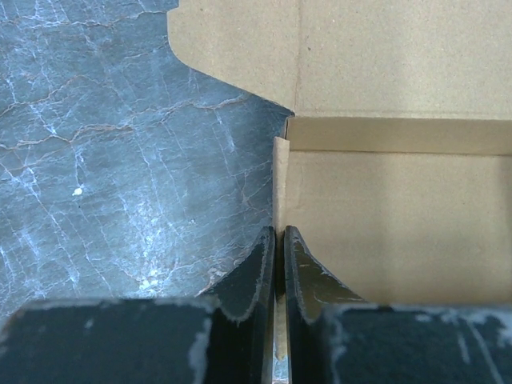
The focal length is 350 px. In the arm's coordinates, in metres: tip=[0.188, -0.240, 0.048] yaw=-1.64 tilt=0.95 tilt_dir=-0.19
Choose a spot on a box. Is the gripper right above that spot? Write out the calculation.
Box: at (450, 95)
Going straight down, the gripper lands at: (268, 231)
Error right in the picture ≈ 0.066 m
Error up in the picture ≈ 0.058 m
Picture right, in the arm's axes = (cos(yaw), sin(yaw)) = (cos(-1.64), sin(-1.64)) = (-0.069, -0.998)
Picture up, in the arm's axes = (-sin(yaw), cos(yaw)) = (0.998, -0.069)
Move = error right × picture right + error up × picture up = 0.066 × (-0.069, -0.998) + 0.058 × (0.998, -0.069) = (0.053, -0.070) m
New position = tip + move = (0.188, -0.240) + (0.053, -0.070) = (0.241, -0.310) m
Distance to move = √(0.053² + (-0.070)²) = 0.088 m
Lined up (within 0.02 m)? 0.088 ≥ 0.02, so no
